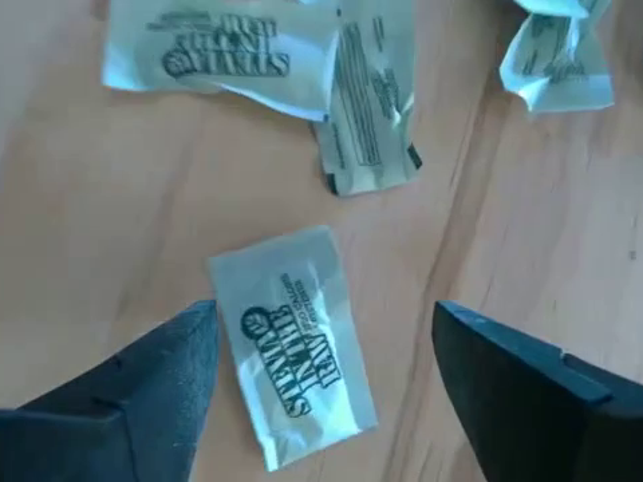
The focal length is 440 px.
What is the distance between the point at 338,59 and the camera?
0.123 metres

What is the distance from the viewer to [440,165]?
13.2 centimetres

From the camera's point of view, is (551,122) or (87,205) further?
(551,122)

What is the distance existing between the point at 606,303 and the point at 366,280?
8.1 cm

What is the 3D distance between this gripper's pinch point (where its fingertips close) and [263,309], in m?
0.019

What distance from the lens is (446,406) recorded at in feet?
0.427

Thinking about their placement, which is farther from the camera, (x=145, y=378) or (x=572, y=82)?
(x=572, y=82)

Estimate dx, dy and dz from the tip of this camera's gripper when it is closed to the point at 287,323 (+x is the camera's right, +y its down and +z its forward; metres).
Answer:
(-0.011, 0.003, 0.008)

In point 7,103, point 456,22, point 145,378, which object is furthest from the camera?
point 456,22

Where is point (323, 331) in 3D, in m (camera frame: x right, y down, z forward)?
(0.000, 0.025, 0.121)

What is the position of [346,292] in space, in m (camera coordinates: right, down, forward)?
(0.007, 0.015, 0.124)

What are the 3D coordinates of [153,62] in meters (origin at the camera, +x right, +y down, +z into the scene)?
(-0.042, -0.045, 0.107)

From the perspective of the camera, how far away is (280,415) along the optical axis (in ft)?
0.384

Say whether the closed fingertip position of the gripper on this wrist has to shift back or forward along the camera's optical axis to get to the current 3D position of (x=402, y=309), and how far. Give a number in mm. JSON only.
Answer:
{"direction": "forward", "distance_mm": 18}

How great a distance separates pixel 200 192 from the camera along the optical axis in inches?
4.51

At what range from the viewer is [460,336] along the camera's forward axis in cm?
9.3

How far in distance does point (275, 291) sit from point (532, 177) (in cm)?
8.7

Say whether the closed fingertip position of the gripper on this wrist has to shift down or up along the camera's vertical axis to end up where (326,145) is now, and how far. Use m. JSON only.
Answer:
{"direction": "up", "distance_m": 0.046}

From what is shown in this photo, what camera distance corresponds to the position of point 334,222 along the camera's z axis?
0.405ft

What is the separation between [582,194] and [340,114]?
0.270 ft

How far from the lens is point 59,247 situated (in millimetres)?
106

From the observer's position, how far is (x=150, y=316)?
111 mm

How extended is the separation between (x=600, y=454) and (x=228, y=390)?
0.084m

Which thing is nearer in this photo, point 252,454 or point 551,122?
point 252,454

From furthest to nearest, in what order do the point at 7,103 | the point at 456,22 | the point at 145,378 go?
the point at 456,22 > the point at 7,103 > the point at 145,378

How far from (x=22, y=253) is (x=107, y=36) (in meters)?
0.059
